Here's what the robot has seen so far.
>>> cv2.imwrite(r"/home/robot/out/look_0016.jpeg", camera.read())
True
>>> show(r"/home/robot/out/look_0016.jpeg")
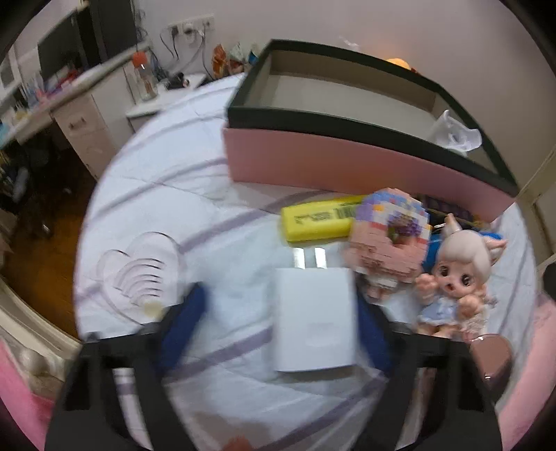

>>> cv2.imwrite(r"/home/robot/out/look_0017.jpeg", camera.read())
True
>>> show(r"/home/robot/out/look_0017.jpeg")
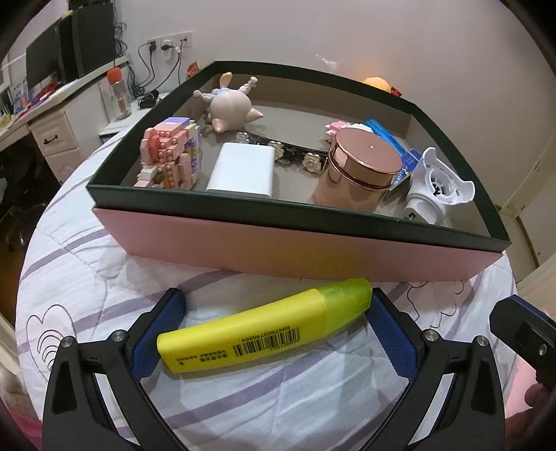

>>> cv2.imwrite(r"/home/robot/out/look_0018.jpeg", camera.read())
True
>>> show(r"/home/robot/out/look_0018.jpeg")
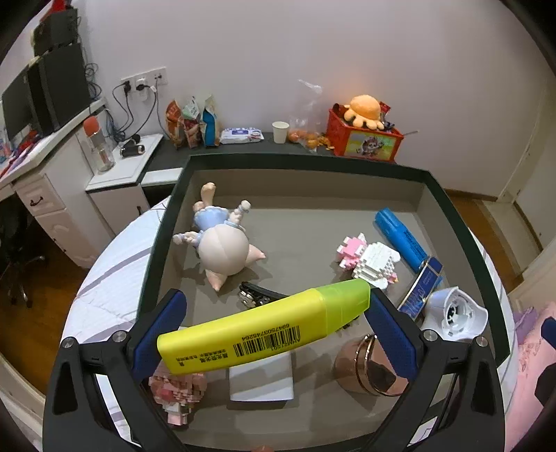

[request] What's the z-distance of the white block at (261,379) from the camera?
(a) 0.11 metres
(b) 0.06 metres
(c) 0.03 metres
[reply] a
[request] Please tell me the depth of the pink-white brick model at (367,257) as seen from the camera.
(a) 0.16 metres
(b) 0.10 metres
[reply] a
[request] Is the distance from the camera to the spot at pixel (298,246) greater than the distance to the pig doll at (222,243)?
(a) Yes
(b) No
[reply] a
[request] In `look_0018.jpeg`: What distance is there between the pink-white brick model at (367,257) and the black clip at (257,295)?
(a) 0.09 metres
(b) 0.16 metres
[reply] a
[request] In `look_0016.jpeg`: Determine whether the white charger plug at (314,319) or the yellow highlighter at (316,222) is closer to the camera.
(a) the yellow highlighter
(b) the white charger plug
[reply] b
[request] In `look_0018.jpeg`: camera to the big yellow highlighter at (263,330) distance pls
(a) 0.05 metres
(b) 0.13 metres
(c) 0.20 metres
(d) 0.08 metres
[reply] d
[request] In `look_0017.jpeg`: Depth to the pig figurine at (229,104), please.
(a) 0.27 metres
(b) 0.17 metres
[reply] b
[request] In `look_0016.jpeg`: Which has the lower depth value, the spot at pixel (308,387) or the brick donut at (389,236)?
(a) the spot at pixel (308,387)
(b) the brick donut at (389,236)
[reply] a
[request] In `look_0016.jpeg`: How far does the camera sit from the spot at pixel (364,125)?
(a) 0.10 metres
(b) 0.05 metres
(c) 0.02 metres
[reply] a
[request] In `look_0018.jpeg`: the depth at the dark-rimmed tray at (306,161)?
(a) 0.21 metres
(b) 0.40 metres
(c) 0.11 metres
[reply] a
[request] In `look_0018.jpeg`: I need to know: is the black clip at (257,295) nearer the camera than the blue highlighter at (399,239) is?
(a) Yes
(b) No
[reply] a
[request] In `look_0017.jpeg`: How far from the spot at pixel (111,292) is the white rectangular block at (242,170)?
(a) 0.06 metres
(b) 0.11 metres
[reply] b
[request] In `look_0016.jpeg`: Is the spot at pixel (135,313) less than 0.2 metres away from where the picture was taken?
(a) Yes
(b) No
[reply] a
